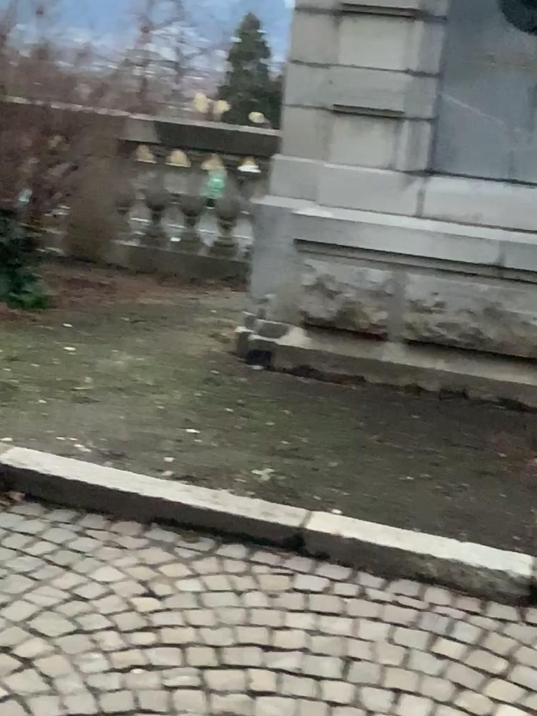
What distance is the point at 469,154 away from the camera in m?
4.93

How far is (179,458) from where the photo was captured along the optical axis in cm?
395

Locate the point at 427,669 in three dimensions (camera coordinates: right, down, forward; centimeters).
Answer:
(41, 81, 287)

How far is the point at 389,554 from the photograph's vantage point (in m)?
3.40

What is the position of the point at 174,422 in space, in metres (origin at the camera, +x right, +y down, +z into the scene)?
(-0.36, 0.25, 4.28)

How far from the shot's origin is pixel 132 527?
354 centimetres

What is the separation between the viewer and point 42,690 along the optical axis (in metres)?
2.61

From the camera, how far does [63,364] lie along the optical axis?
4.79 metres

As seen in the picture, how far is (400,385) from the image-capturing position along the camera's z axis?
4.94m

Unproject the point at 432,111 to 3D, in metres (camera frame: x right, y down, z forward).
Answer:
(0.73, -1.09, 4.92)

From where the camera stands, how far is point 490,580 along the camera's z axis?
10.9 ft

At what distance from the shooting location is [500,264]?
483 centimetres
